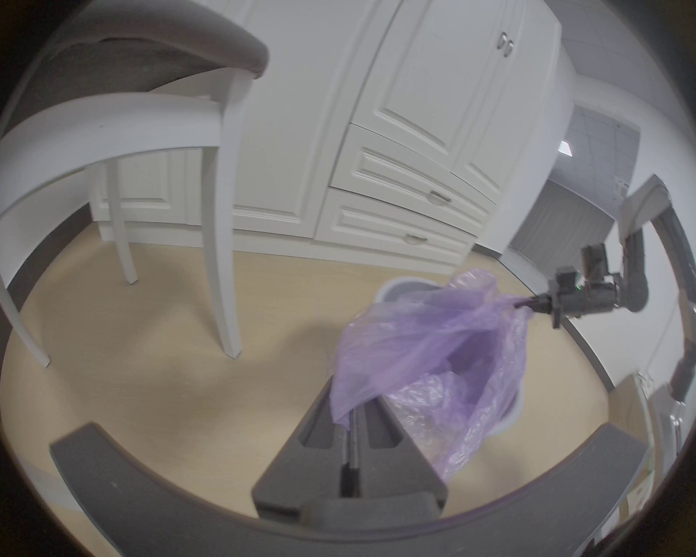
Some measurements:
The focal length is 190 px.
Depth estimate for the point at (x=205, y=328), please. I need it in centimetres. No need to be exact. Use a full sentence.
The point at (x=205, y=328) sits 33cm from the camera.
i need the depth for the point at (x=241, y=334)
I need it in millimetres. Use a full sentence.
From where the picture was taken, the point at (x=241, y=334) is about 359mm away.
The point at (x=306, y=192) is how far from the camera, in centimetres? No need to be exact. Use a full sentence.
The camera is separated from the point at (x=306, y=192) by 50cm.
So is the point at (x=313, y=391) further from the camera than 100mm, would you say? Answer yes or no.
Yes
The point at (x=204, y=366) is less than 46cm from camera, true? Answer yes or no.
Yes
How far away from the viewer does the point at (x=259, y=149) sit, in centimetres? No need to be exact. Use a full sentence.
Seen from the camera, the point at (x=259, y=149) lies at a depth of 39cm.
